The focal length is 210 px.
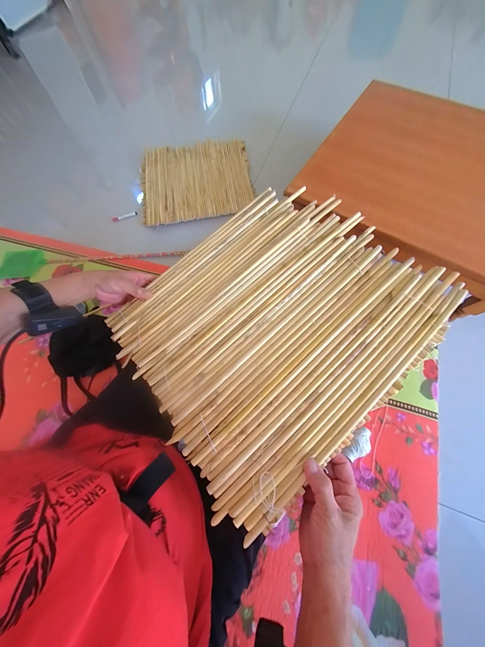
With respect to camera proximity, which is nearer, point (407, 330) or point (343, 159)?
point (407, 330)

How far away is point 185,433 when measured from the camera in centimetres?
33.2

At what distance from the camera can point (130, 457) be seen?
0.320m

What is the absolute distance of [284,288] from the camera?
15.87 inches

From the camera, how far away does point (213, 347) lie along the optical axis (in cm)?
38.1

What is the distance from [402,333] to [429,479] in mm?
571

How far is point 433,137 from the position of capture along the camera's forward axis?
71.6 centimetres

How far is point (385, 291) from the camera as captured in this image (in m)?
0.370

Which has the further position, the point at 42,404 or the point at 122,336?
the point at 42,404

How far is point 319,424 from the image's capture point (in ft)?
0.999

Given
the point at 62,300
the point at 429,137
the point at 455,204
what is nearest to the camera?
the point at 62,300

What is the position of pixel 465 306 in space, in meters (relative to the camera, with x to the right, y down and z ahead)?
(0.703, -0.054, 0.676)

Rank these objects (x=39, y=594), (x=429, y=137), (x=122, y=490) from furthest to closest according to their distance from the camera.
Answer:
(x=429, y=137) > (x=122, y=490) > (x=39, y=594)

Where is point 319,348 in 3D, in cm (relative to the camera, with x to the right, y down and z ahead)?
(12.5, 4.0, 34.7)

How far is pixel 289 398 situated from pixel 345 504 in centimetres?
13.7

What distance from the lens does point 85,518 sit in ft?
0.672

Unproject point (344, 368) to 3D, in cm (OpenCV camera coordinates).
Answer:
(15.7, 6.9, 33.0)

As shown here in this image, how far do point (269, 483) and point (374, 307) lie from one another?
0.313m

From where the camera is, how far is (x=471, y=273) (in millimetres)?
568

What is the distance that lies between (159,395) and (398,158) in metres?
0.988

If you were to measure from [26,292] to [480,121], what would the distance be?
1.376m

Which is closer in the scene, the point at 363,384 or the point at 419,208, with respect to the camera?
the point at 363,384

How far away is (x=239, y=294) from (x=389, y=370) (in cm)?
27.3
